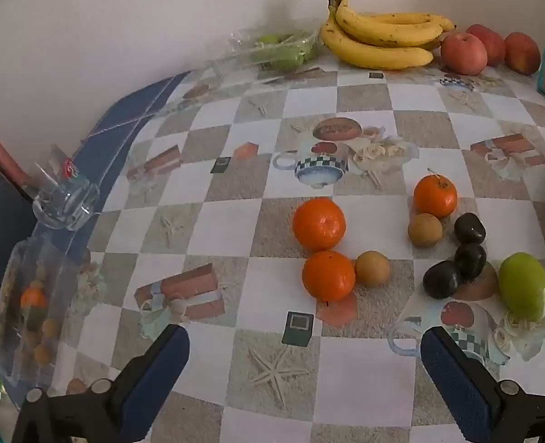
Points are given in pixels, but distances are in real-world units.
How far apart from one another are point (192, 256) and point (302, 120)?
0.635 ft

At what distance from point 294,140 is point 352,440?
0.926ft

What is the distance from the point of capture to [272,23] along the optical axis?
433 mm

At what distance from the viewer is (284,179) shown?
269mm

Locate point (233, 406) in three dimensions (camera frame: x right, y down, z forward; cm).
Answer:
(-3.2, 13.1, 16.8)

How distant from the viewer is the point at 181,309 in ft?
0.733

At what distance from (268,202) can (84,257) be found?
10.17 inches

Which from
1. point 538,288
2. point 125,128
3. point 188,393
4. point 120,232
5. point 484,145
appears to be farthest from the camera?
point 125,128

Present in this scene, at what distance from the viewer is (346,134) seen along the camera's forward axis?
0.917 ft

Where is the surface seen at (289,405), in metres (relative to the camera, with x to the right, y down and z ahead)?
(0.009, 0.123, 0.159)

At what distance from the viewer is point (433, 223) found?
180 millimetres

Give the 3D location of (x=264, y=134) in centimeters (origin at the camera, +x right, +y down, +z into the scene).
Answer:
(-1.0, -10.2, 31.7)

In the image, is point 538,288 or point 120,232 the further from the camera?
point 120,232

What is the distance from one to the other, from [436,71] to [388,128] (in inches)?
6.61

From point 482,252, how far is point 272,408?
18.5 centimetres

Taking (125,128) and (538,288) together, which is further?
(125,128)

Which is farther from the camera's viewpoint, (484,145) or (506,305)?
(484,145)

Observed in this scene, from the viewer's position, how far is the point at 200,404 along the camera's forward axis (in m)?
0.174

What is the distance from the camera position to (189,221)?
0.277 m

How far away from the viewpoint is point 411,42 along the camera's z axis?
0.297 m

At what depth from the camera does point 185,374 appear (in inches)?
7.52

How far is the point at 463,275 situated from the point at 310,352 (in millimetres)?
122

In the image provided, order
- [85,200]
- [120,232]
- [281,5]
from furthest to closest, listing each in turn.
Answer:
[281,5], [85,200], [120,232]
